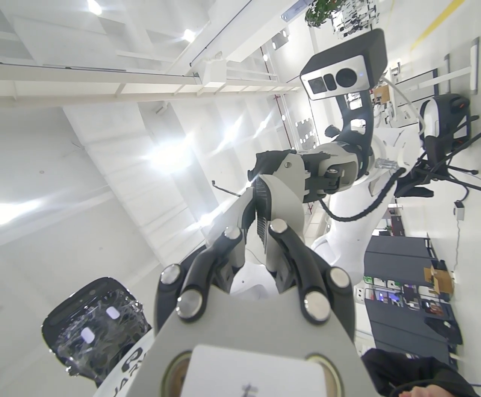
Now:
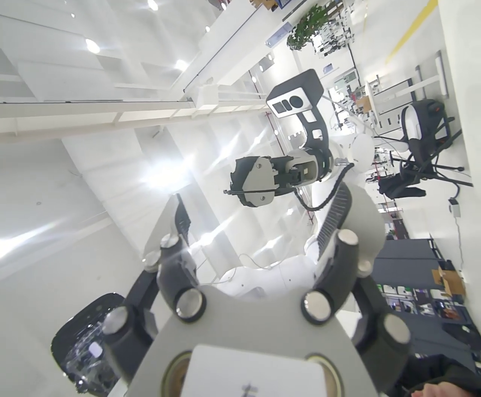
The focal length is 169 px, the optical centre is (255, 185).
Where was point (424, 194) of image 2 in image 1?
[431, 194]
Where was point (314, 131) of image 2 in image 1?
[354, 121]
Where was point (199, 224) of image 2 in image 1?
[199, 205]
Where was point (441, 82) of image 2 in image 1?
[472, 75]
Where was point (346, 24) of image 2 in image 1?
[372, 1]
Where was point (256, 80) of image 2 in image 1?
[268, 58]
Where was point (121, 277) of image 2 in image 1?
[123, 250]
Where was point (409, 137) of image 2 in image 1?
[426, 133]
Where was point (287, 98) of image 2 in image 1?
[333, 72]
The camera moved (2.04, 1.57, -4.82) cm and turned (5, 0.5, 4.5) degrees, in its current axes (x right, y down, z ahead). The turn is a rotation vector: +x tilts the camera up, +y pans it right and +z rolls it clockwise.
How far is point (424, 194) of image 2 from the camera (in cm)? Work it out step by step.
In image 1: (431, 194)
Lens distortion: small
With the camera's turn undone = (431, 194) rotated by (-5, -0.5, -4.5) degrees = (430, 195)
Disparity in x = 430 - 424 = 6 px, too small to triangulate
Depth ≈ 198.8 cm
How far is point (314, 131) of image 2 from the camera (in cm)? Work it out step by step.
In image 1: (354, 121)
Lens distortion: small
With the camera's turn undone = (354, 121) rotated by (-5, -0.5, -4.5) degrees = (345, 130)
Disparity in x = 345 - 314 = 31 px
Pixels from centre = 345 - 255 = 90 px
Depth = (focal length * move right - pixels from centre * move ahead) / disparity = (169 * 2.04 - 90 * (-4.82)) / 31 = (344.76 - (-433.8)) / 31 = 778.56 / 31 = 25.1 cm
